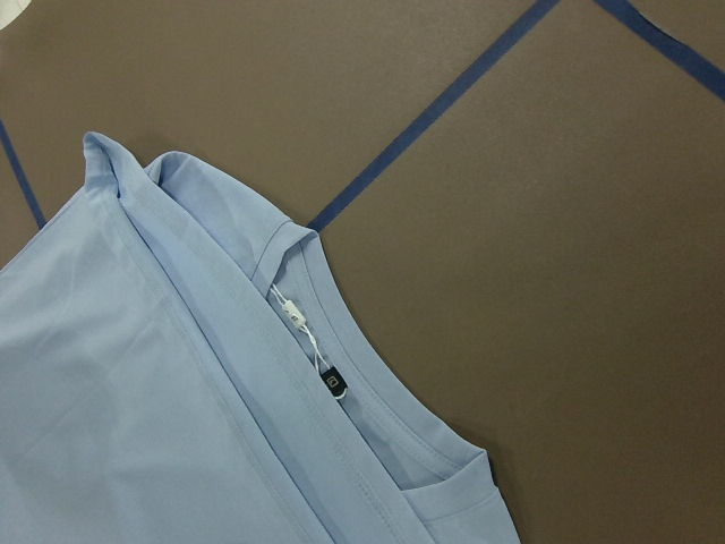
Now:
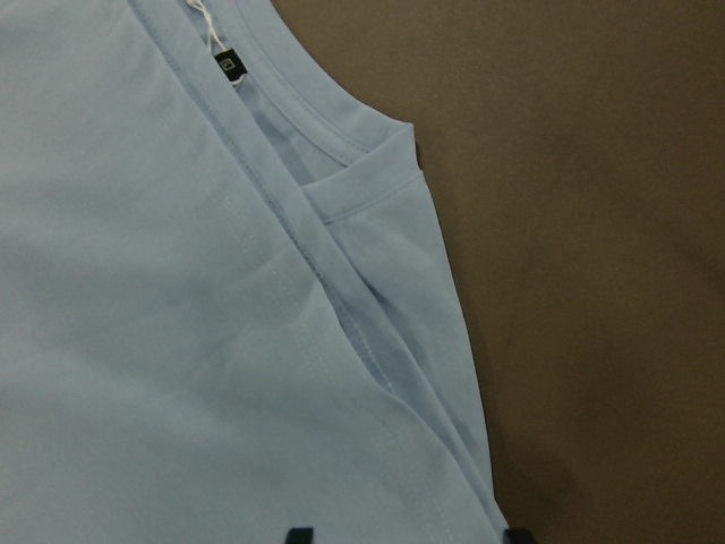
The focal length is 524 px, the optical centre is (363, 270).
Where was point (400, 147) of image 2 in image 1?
[478, 466]
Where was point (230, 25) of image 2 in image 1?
[330, 346]
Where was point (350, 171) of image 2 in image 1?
[442, 486]
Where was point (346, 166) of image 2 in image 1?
[437, 477]
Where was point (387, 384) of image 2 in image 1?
out of view
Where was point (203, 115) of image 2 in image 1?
[319, 423]
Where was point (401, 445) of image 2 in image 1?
out of view
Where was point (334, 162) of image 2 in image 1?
[427, 471]
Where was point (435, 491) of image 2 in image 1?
out of view
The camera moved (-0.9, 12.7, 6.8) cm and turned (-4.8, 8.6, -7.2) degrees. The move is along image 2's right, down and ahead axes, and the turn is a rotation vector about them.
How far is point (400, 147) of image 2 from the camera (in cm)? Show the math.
Same point in image 1: (478, 466)
Lens distortion: small
Corrected for the turn = (478, 466) rotated by (4.8, -8.6, 7.2) degrees = (374, 422)
Shift in y = 422 − 147 = 275 px
Pixels from centre = 422 − 270 = 152 px
Depth = (focal length × move down − pixels from centre × move ahead) / shift = (524 × 12.7 − 152 × 6.8) / 275 = (6654.8 − 1033.6) / 275 = 5621.2 / 275 = 20.4 cm
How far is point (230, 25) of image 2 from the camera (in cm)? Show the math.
Same point in image 1: (330, 346)
Lens distortion: small
Corrected for the turn = (330, 346) rotated by (4.8, -8.6, 7.2) degrees = (244, 293)
Shift in y = 293 − 25 = 268 px
Pixels from centre = 293 − 270 = 23 px
Depth = (focal length × move down − pixels from centre × move ahead) / shift = (524 × 12.7 − 23 × 6.8) / 268 = (6654.8 − 156.4) / 268 = 6498.4 / 268 = 24.2 cm
